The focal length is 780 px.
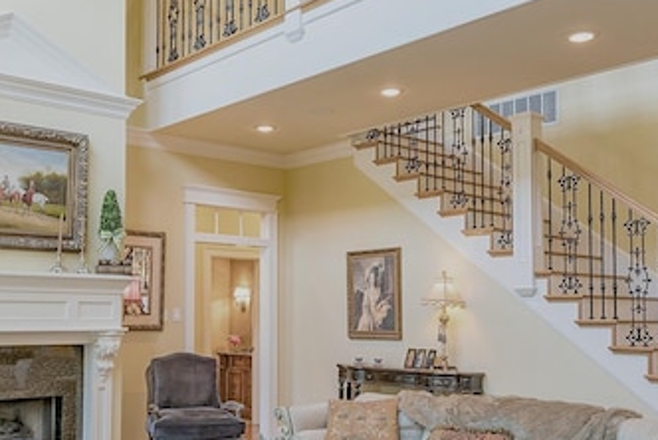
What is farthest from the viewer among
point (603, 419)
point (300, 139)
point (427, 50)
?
point (300, 139)

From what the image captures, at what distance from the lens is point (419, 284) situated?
7.53 m

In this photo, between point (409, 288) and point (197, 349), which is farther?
point (197, 349)

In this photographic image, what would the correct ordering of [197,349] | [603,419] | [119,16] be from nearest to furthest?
[603,419], [119,16], [197,349]

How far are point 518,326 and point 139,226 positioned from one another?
11.9 feet

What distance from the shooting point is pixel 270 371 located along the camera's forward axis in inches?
332

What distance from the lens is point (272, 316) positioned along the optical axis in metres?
8.57

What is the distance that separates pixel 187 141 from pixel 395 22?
130 inches

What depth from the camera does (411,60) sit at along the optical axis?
534cm

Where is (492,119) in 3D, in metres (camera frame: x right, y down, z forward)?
(1.53, -0.93, 7.50)

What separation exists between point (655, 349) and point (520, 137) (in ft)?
6.70

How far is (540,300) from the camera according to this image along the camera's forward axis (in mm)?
6567

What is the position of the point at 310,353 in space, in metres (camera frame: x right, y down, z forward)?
(-0.21, 1.47, 8.46)

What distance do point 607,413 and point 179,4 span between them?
208 inches

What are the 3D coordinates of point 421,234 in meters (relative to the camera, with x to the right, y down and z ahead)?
(0.88, 0.15, 7.58)

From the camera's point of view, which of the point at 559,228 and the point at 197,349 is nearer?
the point at 559,228

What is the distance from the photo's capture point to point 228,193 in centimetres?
824

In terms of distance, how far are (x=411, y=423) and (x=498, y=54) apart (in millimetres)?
2471

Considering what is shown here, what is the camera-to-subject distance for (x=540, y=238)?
6.66m

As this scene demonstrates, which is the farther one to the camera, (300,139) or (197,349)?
(197,349)

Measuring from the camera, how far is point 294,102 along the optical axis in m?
6.42

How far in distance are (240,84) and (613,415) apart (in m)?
3.74

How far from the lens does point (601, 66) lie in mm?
5514
